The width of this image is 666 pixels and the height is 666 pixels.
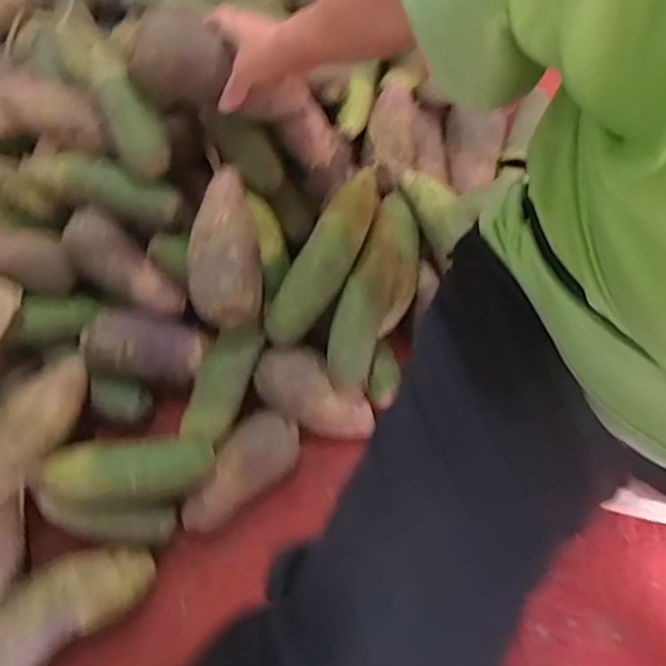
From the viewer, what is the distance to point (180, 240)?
688mm

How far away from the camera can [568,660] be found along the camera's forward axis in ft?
2.08

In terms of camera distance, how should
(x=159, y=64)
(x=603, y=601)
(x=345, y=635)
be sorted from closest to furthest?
(x=345, y=635)
(x=159, y=64)
(x=603, y=601)

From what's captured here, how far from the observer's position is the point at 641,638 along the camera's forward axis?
63.8cm

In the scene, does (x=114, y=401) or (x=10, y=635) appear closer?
(x=10, y=635)

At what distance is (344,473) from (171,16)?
21.52 inches

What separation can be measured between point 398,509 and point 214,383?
0.36m

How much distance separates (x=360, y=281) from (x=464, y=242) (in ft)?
0.66

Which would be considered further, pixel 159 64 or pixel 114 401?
pixel 114 401

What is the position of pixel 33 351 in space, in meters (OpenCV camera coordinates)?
(-0.352, 0.020, 0.704)

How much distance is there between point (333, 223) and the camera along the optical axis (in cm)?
63.0

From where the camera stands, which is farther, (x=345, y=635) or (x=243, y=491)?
(x=243, y=491)

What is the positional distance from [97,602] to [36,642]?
64mm

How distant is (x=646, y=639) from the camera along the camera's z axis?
63.7cm

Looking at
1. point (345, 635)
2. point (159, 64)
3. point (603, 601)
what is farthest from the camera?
point (603, 601)

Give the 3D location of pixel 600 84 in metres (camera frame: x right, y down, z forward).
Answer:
(0.103, -0.096, 0.225)

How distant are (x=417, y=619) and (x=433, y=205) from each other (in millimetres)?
517

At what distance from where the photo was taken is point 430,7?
31.5cm

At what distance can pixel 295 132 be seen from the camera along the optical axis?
0.69 m

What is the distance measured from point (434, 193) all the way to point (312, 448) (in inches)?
13.72

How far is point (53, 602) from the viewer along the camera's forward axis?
0.63 metres

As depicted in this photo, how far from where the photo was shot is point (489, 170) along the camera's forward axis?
816mm

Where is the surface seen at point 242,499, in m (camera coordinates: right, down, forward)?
(-0.103, 0.188, 0.691)
